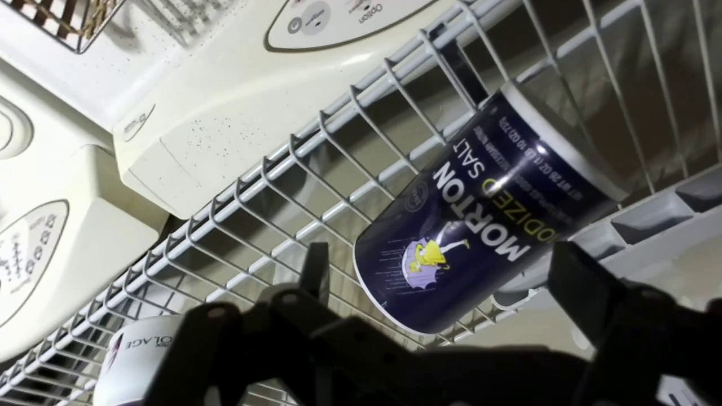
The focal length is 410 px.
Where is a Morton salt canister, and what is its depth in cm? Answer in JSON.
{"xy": [512, 188], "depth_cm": 19.2}
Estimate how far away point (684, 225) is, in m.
0.315
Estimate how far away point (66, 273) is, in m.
0.530
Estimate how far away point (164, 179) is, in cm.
52.3
